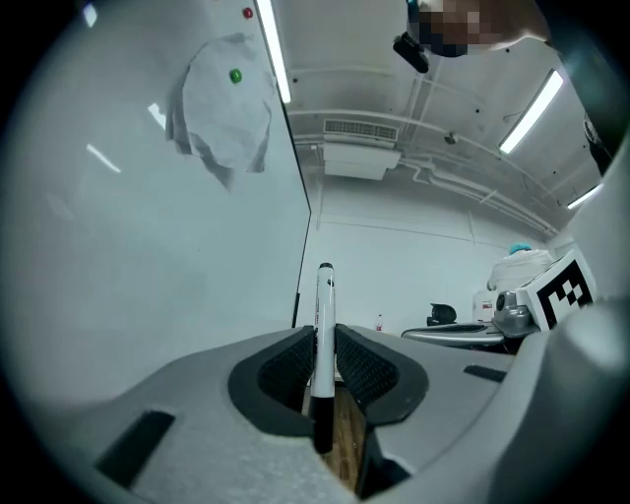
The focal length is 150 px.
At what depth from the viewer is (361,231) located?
6.937 feet

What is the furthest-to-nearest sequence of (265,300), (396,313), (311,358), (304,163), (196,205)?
1. (304,163)
2. (396,313)
3. (265,300)
4. (196,205)
5. (311,358)

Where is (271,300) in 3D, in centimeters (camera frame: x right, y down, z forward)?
(-18.5, 18.3, 53.4)

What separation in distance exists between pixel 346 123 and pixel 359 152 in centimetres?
41.0

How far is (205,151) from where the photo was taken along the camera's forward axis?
0.174 metres

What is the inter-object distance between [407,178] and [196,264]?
311.6cm

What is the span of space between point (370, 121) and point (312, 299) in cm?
241.1

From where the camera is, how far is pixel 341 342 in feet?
0.320

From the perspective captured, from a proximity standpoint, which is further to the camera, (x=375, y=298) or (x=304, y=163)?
(x=304, y=163)

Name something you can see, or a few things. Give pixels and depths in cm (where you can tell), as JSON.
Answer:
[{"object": "marker", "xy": [325, 325], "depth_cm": 11.2}, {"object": "whiteboard", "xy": [149, 245]}]

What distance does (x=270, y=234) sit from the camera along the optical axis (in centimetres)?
47.9

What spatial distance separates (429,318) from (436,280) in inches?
28.88

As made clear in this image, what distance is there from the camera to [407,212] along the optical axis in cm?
216.5

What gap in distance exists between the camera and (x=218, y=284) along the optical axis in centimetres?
25.9

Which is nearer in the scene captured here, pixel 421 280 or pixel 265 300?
pixel 265 300

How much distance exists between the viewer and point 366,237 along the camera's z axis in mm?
2079

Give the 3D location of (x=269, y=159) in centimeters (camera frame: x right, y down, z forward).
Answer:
(-15.2, -27.8, 39.2)

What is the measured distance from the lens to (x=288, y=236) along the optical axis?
2.223ft
